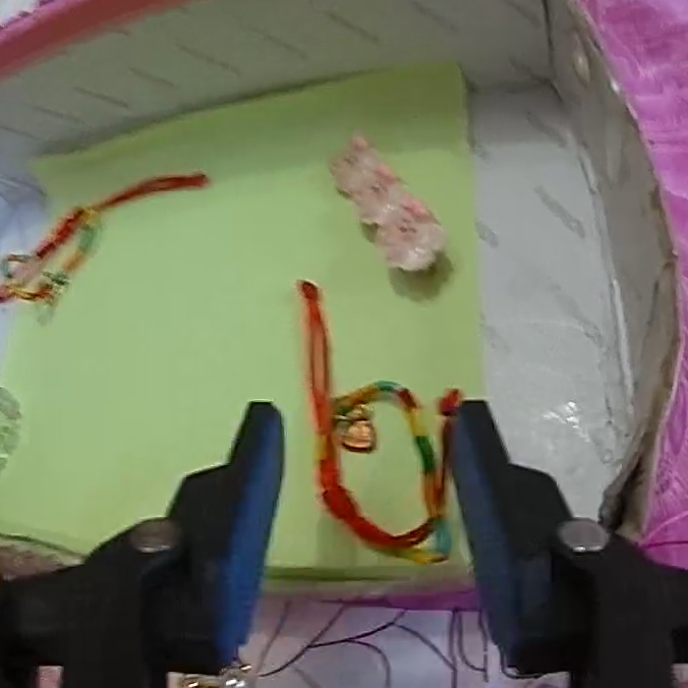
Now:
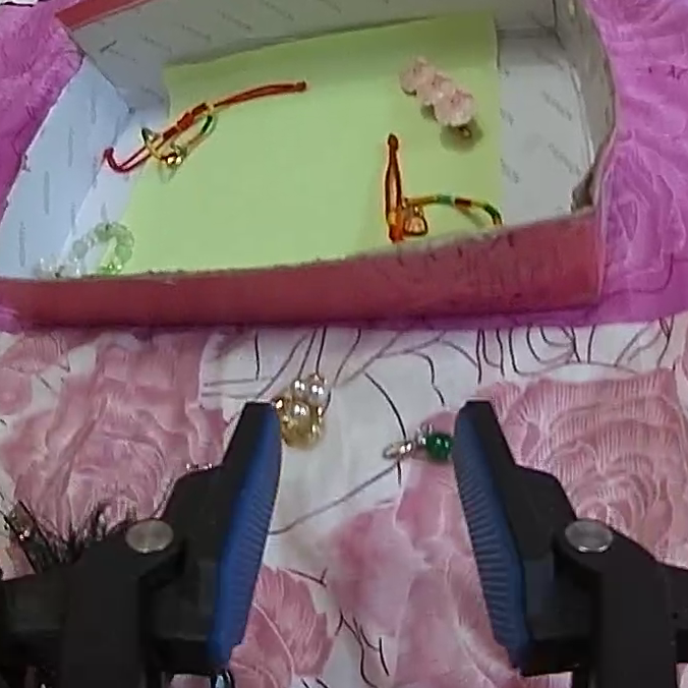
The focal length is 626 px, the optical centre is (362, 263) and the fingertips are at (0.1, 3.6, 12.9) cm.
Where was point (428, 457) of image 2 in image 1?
out of view
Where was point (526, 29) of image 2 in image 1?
[509, 81]
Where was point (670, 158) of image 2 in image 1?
out of view
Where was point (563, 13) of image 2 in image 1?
[567, 67]
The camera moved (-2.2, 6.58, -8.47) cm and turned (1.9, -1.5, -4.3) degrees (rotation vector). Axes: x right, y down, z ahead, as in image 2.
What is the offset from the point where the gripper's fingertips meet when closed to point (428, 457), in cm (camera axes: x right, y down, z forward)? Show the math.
Match in image 1: out of view, so can't triangulate
Depth by eye ≈ 19.1 cm
Right of the camera ≈ 2.1 cm
Down from the camera ≈ 6.1 cm
Offset = (right, down, depth) − fingertips = (2.1, 6.1, 19.1) − (0.1, 3.6, 12.9) = (2.0, 2.5, 6.2) cm
If I closed now, would that point be between the fingertips? no
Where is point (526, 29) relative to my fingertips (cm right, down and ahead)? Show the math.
Match in image 1: (509, 81)
Lens distortion: too large to triangulate
Depth by eye ≈ 29.4 cm
Right of the camera ≈ 8.4 cm
Down from the camera ≈ -11.9 cm
Offset = (right, down, depth) − fingertips = (8.4, -11.9, 29.4) − (0.1, 3.6, 12.9) = (8.3, -15.5, 16.5) cm
If I closed now, would that point be between the fingertips? no
